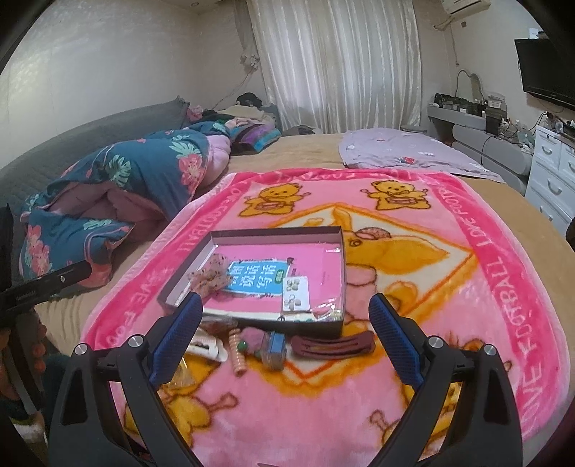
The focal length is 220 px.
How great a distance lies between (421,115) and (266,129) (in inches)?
85.39

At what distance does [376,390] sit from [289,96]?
2919mm

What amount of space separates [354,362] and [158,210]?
66.2 cm

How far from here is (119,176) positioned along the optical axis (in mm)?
483

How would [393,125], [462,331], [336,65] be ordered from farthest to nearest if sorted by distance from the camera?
1. [393,125]
2. [336,65]
3. [462,331]

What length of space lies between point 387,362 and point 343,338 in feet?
0.223

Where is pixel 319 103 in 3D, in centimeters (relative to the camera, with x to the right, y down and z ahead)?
(42.1, -164.1, 235.0)

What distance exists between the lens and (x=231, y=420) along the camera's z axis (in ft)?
0.606

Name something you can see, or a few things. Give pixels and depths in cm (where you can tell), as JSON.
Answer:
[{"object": "dark red hair clip", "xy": [332, 345], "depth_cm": 25.4}, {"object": "folded blue floral quilt", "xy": [119, 187], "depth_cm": 49.4}, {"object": "lilac cloth", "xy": [406, 155], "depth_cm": 86.9}, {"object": "beige sequinned bow", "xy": [210, 275], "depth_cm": 38.1}, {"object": "shallow open box", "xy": [340, 262]}, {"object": "peach coil tie", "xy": [237, 354]}]

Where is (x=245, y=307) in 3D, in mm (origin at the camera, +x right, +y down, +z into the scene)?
(-64, 115, 338)

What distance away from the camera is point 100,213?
56.5 centimetres

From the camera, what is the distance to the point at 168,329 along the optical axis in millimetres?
80

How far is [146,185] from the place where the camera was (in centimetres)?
53.9

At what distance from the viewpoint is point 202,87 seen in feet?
7.175

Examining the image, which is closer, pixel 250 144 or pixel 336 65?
pixel 250 144

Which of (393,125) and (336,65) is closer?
(336,65)

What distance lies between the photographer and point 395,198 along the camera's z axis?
57.7 cm

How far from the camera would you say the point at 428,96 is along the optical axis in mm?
1979
